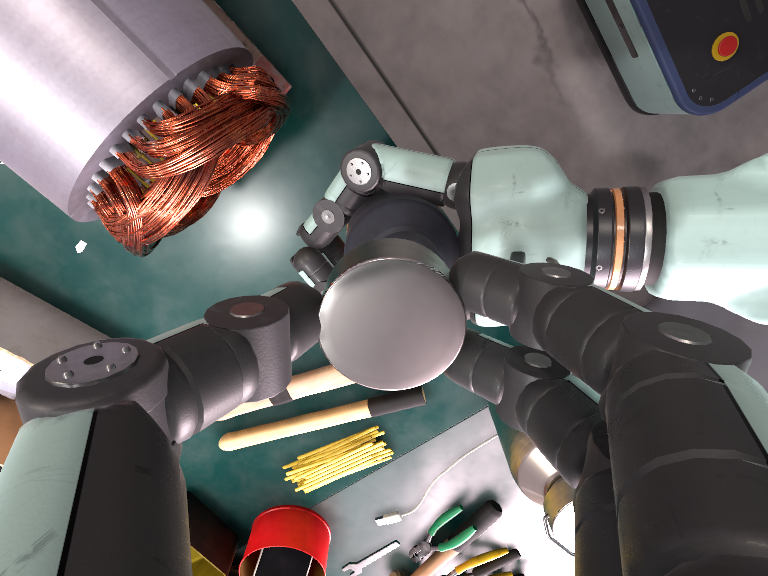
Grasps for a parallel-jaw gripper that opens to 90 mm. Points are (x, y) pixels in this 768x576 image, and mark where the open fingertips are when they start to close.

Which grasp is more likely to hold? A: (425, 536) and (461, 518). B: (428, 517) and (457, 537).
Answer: B

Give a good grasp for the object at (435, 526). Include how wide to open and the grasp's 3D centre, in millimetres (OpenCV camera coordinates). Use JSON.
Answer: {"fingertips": [[428, 521], [479, 519]], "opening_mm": 68, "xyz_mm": [94, 312, 559]}

